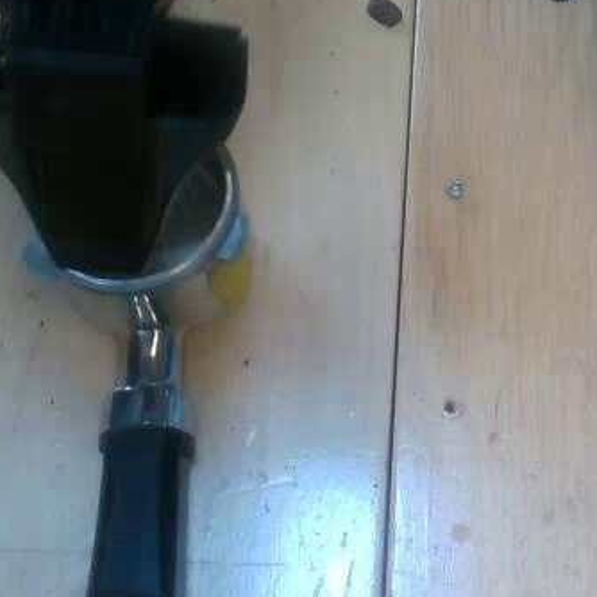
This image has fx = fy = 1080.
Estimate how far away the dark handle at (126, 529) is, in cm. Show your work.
Physical span ≈ 2.1 cm
Endpoints: (97, 527), (179, 535)
Span in pixels = sqrt((179 - 97)^2 + (535 - 527)^2) = 82 px
Depth = focal length * physical span / span in pixels = 1080 * 2.1 / 82 = 27.7 cm
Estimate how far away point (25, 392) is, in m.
0.319
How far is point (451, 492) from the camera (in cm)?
30.7
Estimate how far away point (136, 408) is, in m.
0.295
